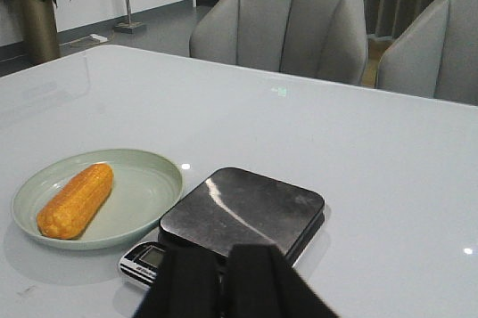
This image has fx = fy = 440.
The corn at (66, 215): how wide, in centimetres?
My estimate is 4.7 centimetres.
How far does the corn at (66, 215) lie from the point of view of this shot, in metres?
Close to 0.460 metres.
